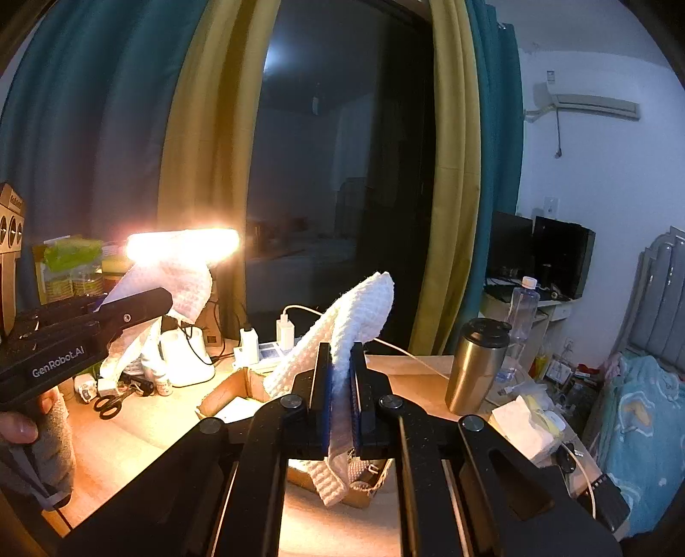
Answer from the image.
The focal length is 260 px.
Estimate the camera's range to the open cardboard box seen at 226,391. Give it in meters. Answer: Approx. 0.361 meters
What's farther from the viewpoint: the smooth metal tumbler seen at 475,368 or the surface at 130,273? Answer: The smooth metal tumbler seen at 475,368
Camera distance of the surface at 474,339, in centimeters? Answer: Approx. 36.0 centimeters
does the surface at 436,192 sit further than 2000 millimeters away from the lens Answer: Nope
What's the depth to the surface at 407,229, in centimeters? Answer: Approx. 101.7 centimeters
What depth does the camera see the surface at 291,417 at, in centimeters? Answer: Approx. 7.2 centimeters
